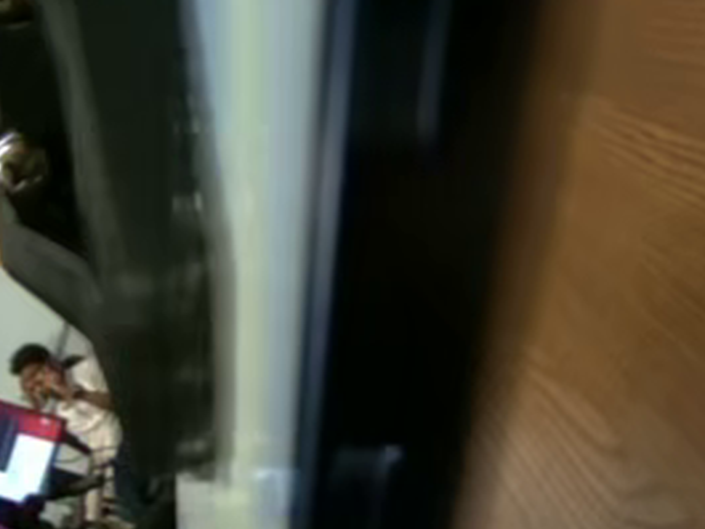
The depth of the spot at pixel (626, 280) is twenty-one inches.
The depth of the spot at pixel (575, 301) is twenty-two inches.
The depth of the spot at pixel (504, 421) is twenty-three inches.
The depth of the spot at pixel (597, 349) is twenty-one inches.
The depth of the spot at pixel (661, 112) is twenty-two inches.
The depth of the spot at pixel (552, 405) is twenty-two inches.
From the viewpoint of this photo, the spot at pixel (677, 126) is twenty-one inches away.
